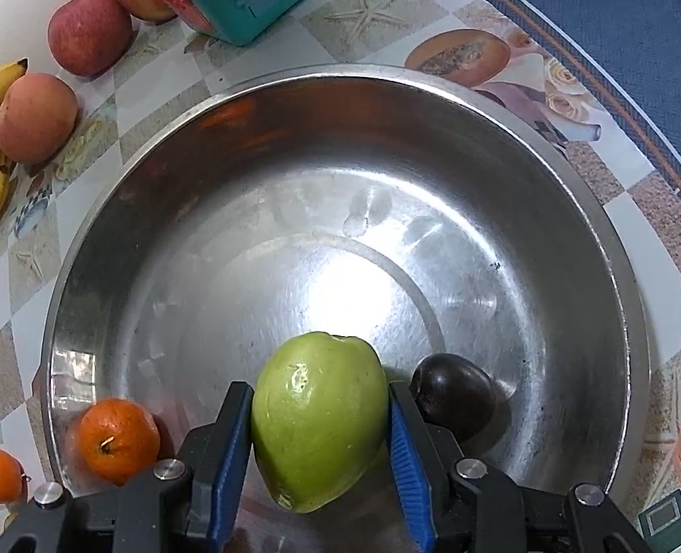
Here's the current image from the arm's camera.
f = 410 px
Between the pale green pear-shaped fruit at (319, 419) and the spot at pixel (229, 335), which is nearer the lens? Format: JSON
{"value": "pale green pear-shaped fruit at (319, 419)"}

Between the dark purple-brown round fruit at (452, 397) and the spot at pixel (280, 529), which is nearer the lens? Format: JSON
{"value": "dark purple-brown round fruit at (452, 397)"}

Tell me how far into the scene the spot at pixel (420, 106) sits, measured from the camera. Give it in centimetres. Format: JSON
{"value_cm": 13.3}

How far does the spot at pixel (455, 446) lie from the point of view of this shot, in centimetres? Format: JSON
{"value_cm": 8.6}

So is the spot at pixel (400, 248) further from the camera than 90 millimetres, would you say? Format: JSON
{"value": true}

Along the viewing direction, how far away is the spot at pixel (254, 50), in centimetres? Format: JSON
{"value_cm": 20.9}

